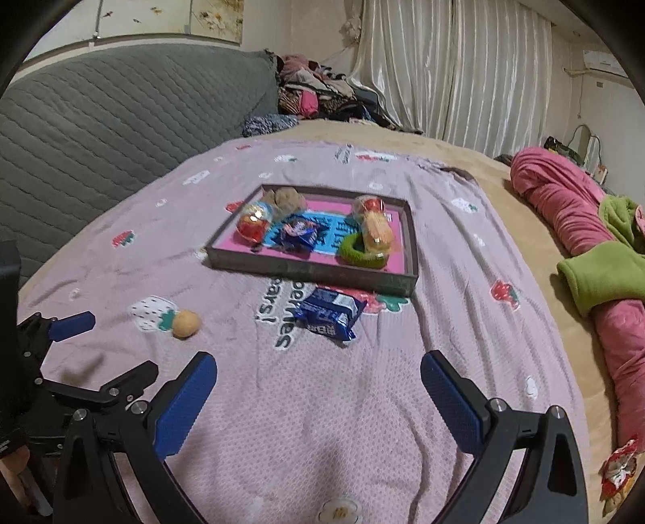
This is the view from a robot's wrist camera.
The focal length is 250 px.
Question: Give the depth of pixel (369,451) relative to the camera. Round it.
Answer: About 7 inches from the camera.

Question: what's the real distance pixel (215,123) to pixel (369,451)
Round it.
Answer: It comes to 49 inches.

Question: Can you see whether pixel (477,147) or pixel (215,123) is farther from the camera?
Answer: The more distant is pixel (477,147).

Question: Say how far pixel (477,147) is from pixel (221,331). Round it.
Answer: 115 inches

Question: Could you estimate how far pixel (221,331) is from the camera? Round it.
Answer: Pixel (221,331) sits about 10 inches away.

Question: Which is closest to the camera between pixel (268,211) and pixel (412,300)?
Answer: Should be pixel (412,300).

